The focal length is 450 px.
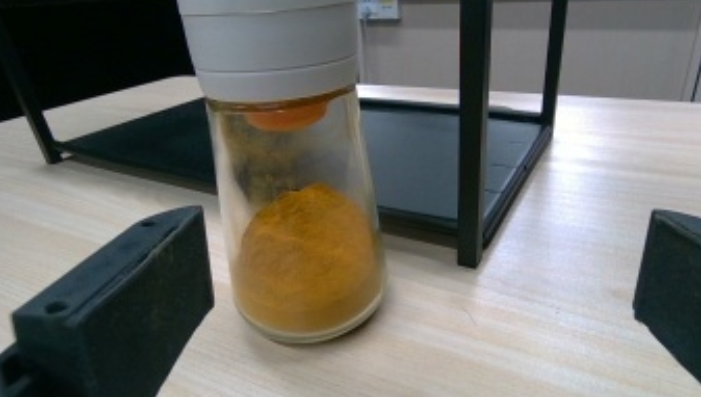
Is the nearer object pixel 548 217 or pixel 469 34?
pixel 469 34

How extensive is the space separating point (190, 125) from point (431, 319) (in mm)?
335

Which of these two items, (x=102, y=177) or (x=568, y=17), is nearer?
(x=102, y=177)

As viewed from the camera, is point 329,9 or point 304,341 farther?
point 304,341

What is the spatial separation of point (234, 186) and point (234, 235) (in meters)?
0.021

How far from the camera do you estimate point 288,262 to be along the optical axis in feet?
0.544

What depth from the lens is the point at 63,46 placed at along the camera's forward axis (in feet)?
3.801

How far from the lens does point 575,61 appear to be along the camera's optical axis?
52.54 inches

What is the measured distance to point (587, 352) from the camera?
0.172 m

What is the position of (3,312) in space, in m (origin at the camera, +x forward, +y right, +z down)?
(0.229, -0.167, 0.055)

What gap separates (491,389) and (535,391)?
15 mm

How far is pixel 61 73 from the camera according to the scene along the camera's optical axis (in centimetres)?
116.2

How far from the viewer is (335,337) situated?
0.191m

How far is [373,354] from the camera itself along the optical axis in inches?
7.16

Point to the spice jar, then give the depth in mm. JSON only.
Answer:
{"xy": [294, 150], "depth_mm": 152}

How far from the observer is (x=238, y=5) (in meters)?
0.128

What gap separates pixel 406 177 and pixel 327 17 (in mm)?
171

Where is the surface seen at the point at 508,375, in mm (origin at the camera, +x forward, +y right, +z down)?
(166, 59, 66)
